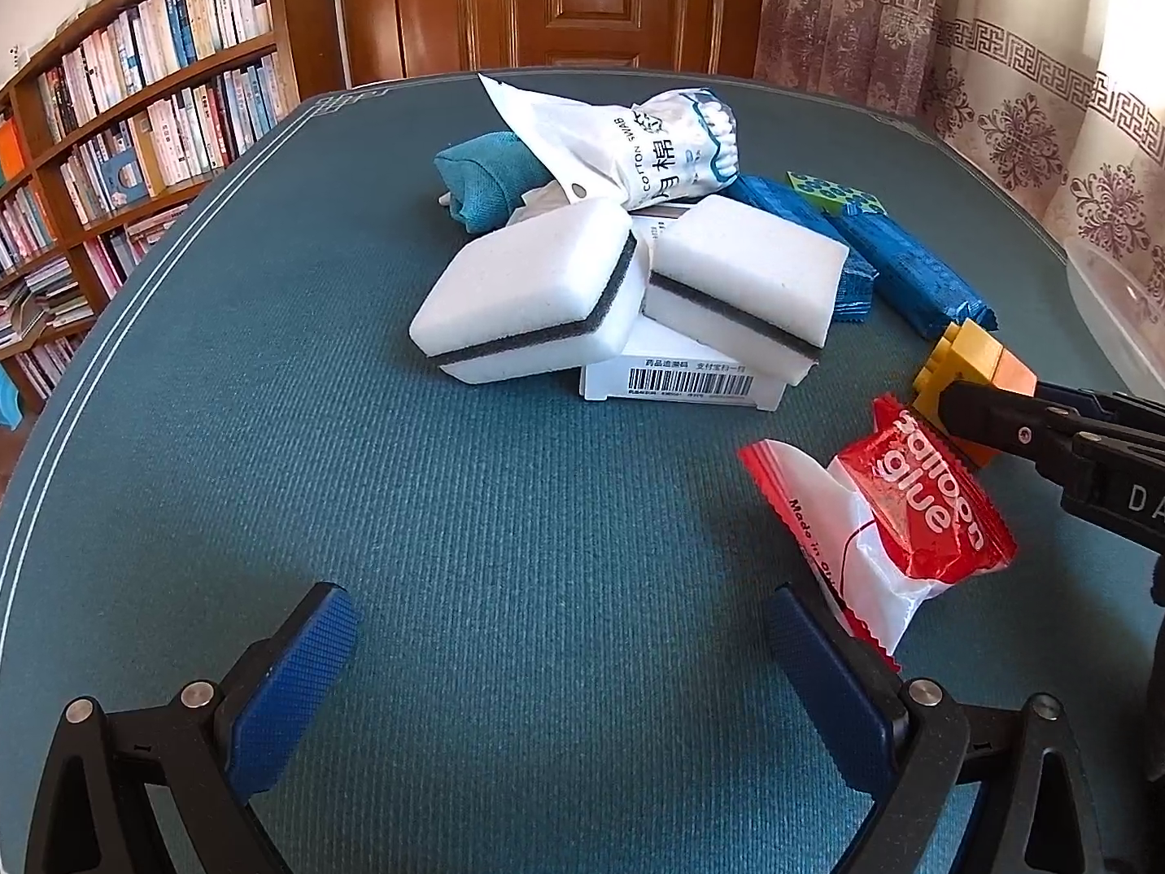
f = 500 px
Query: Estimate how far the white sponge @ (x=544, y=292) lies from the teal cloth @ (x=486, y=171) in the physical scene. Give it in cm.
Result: 10.1
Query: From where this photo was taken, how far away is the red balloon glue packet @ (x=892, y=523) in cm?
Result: 10.3
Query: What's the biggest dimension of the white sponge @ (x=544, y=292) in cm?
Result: 7.0
